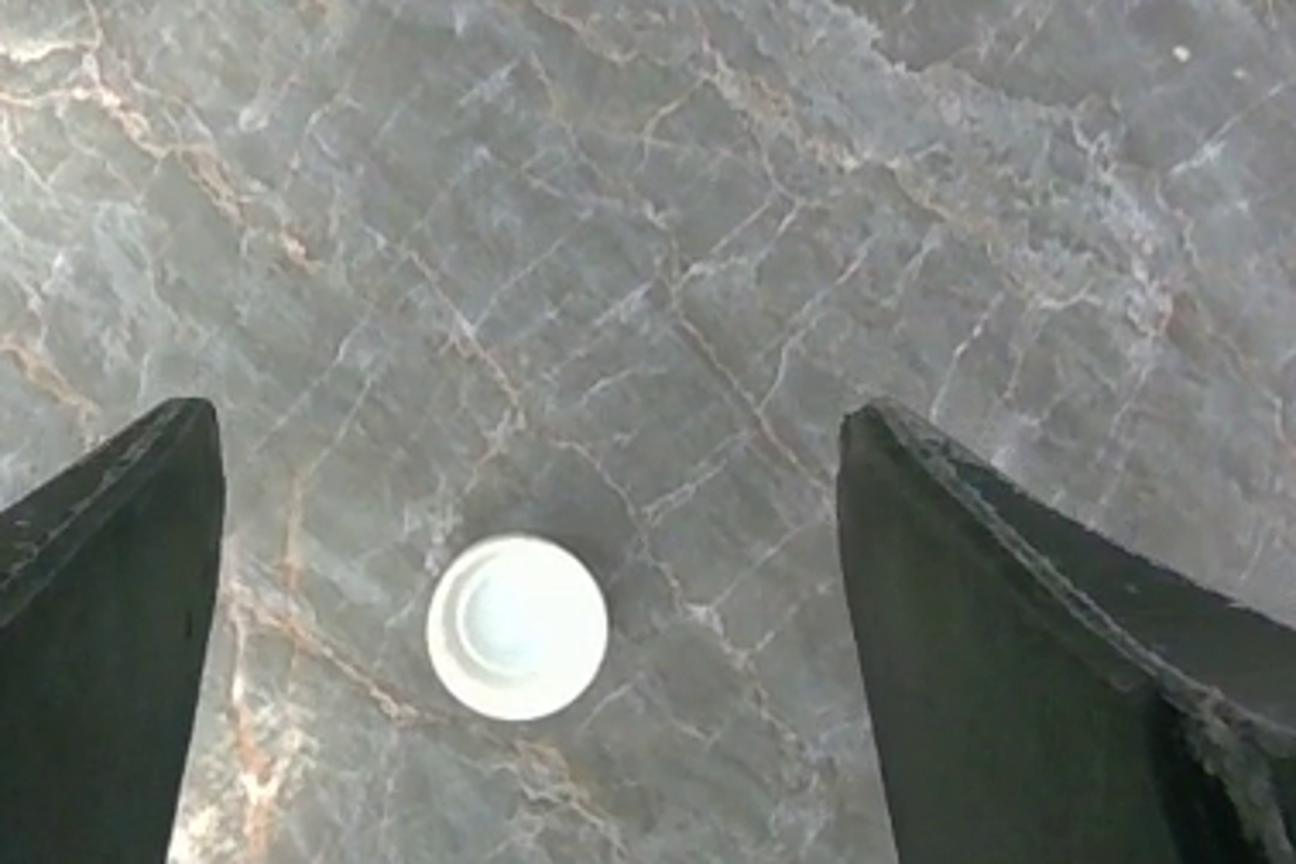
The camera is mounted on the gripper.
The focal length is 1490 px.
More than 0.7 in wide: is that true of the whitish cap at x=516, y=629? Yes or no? yes
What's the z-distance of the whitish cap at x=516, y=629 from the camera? Maybe 10.5 in.
